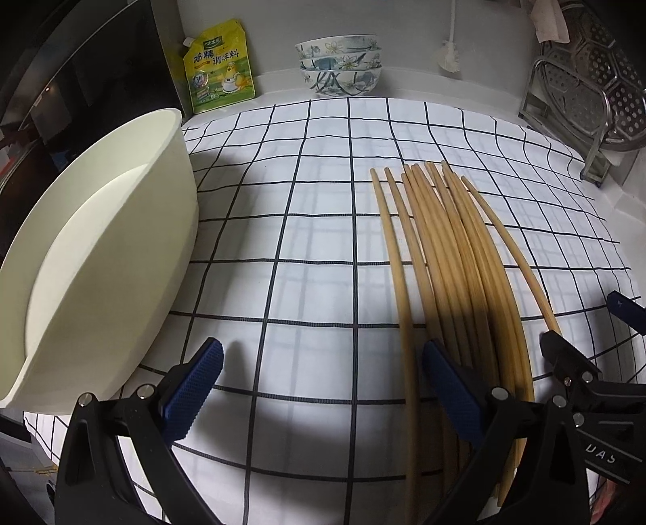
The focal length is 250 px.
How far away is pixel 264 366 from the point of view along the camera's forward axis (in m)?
0.11

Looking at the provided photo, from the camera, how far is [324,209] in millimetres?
170

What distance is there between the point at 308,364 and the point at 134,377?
0.11 metres

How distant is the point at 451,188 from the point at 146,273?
21.6 centimetres

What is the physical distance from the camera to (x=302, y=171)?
19.8cm

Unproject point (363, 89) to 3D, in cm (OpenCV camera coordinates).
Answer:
(5.6, -24.6, 26.6)

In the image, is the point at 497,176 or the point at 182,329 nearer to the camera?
the point at 182,329

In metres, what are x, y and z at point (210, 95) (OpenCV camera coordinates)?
(-0.202, -0.316, 0.330)

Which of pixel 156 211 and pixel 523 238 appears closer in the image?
pixel 156 211

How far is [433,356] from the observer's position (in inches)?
3.82

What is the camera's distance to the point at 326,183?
18.6 centimetres

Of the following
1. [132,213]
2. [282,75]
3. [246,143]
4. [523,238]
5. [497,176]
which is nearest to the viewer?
[132,213]

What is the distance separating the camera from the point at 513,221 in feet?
0.51

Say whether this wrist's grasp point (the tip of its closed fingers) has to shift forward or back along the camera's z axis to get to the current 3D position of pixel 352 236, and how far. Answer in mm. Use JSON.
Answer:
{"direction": "forward", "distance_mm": 25}

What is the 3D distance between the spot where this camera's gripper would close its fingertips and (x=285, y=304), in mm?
26

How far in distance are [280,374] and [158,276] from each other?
7.9 cm

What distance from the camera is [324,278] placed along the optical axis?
14.0 cm

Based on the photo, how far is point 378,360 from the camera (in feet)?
0.37

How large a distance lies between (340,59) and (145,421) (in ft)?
1.17

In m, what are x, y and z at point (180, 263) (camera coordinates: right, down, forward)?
(-0.084, -0.004, 0.130)

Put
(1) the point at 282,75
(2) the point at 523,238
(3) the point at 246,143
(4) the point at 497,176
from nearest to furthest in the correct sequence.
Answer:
(2) the point at 523,238 → (4) the point at 497,176 → (3) the point at 246,143 → (1) the point at 282,75

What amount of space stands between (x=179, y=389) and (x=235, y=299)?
0.07 m

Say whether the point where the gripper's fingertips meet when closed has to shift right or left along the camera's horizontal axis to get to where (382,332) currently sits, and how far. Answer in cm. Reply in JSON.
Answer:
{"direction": "right", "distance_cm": 3.0}

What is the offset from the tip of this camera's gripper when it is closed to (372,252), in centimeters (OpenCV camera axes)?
(3.0, -4.6, 1.8)

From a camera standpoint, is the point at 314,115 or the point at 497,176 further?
the point at 314,115

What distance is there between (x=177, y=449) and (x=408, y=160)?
27.5cm

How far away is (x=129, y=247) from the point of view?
3.14 inches
